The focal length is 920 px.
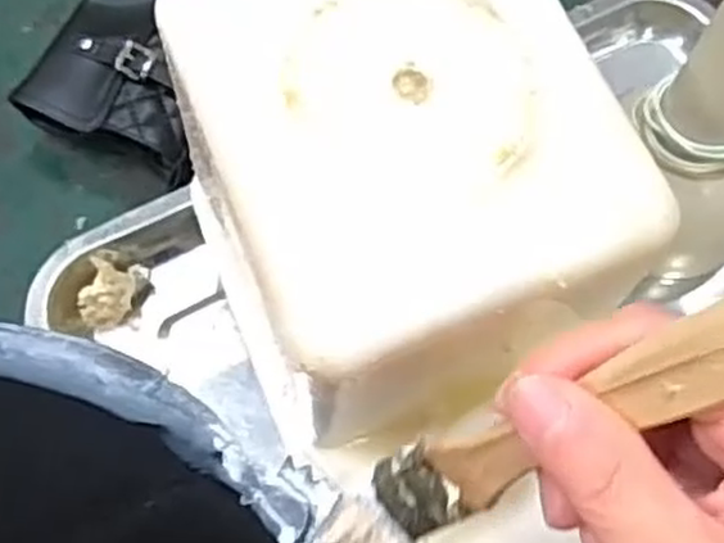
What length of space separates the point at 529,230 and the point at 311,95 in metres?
0.080

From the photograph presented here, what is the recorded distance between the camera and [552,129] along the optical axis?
0.932 feet

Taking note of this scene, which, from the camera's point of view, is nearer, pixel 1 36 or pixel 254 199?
pixel 254 199

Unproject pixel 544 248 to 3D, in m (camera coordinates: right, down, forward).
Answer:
(0.054, -0.007, 0.270)

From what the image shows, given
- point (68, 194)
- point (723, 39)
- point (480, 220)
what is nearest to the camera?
point (480, 220)

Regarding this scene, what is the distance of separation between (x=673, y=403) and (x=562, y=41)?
0.151 metres

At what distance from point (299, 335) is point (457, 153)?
0.074m

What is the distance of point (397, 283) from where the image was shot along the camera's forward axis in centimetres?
26.9

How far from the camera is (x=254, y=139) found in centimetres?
28.1

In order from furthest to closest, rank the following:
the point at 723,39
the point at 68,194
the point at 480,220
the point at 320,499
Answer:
the point at 68,194
the point at 723,39
the point at 480,220
the point at 320,499

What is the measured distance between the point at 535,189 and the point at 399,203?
0.041 m

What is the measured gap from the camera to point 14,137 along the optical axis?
1.753 feet

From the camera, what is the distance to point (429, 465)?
226 millimetres

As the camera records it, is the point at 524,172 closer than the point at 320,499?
No

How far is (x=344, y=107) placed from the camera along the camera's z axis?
0.937 ft

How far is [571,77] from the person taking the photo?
292mm

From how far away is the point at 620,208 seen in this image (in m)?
0.271

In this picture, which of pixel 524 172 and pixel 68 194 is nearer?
pixel 524 172

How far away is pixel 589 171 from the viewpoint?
0.908 ft

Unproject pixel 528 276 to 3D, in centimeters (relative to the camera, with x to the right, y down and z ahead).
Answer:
(4.9, 0.1, 26.9)

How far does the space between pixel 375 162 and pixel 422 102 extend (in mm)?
26

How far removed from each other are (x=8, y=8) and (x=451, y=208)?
43.0cm

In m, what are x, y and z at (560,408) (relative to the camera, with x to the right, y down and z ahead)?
(0.041, 0.028, 0.191)
